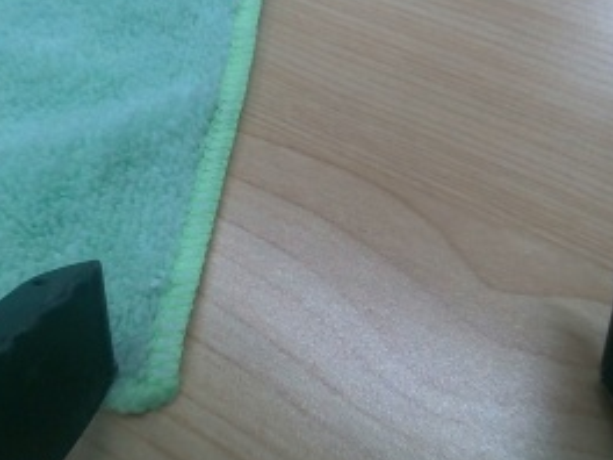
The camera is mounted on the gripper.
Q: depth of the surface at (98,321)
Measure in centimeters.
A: 8.0 centimeters
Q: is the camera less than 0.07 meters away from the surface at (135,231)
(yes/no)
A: no
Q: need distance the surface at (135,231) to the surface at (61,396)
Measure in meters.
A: 0.051 meters
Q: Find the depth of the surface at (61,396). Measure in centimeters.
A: 7.0 centimeters
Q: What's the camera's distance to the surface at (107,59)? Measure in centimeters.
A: 14.2 centimeters
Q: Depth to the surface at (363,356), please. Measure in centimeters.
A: 9.9 centimeters
